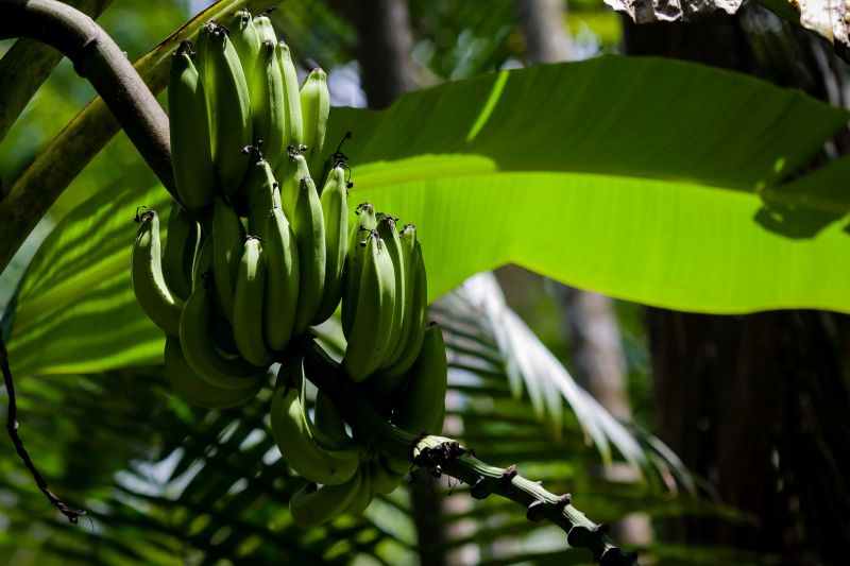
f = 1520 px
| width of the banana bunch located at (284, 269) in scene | 0.26 m |
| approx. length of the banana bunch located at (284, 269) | 0.47 m |
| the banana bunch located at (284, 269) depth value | 1.37 m |
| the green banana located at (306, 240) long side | 0.16 m |
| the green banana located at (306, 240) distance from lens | 1.40 m |
